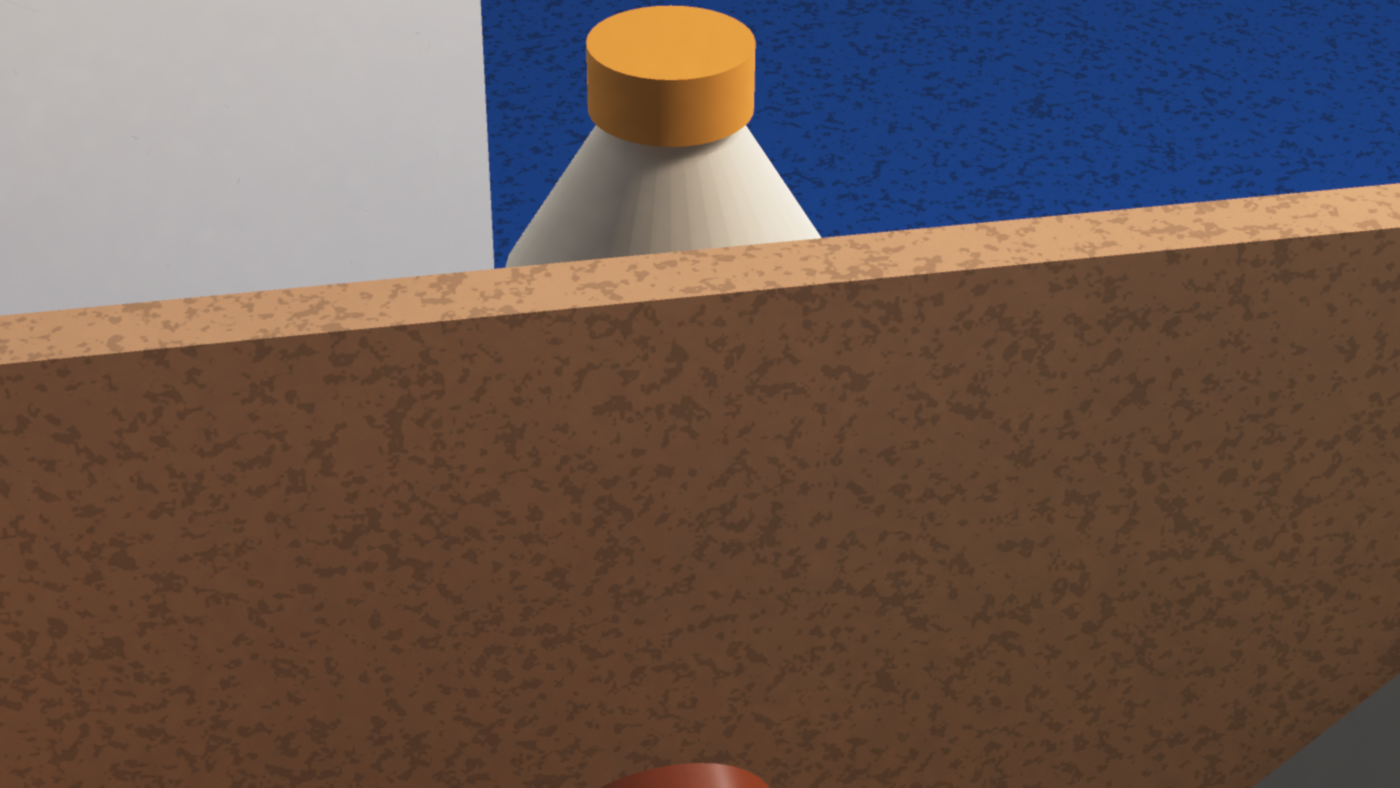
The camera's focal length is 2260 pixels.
The distance from the camera to the spot at x=236, y=477 comes out to 30.6 centimetres.
The spot at x=538, y=234 lies at roughly 41.7 centimetres from the camera.
Between the spot at x=1202, y=76 and the spot at x=1285, y=587, the greater distance from the camera belongs to the spot at x=1202, y=76.
The spot at x=1285, y=587 lies at a distance from the spot at x=1065, y=630 of about 3.6 centimetres.
The spot at x=1065, y=630 is at a depth of 35.2 centimetres.
From where the picture was taken, the spot at x=573, y=720 is about 34.3 centimetres away.
